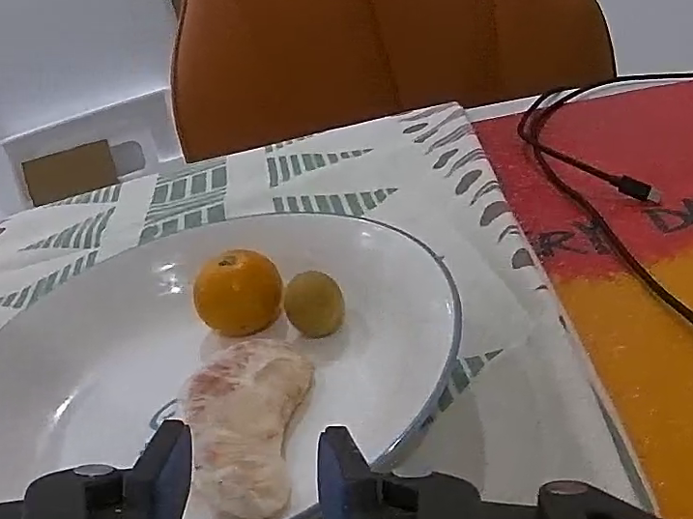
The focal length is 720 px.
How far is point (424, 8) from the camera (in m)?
0.74
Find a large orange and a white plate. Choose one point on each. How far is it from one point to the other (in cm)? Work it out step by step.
Large orange: pixel (238, 289), depth ≈ 30.8 cm
White plate: pixel (76, 381), depth ≈ 31.6 cm
Difference in the image plane ≈ 8.4 cm
Depth difference = 31.6 - 30.8 = 0.8 cm
Distance = √(difference in the image plane² + depth difference²) = √(8.4² + 0.8²) = 8.4 cm
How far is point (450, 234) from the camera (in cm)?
34.0
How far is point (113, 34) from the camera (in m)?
1.67
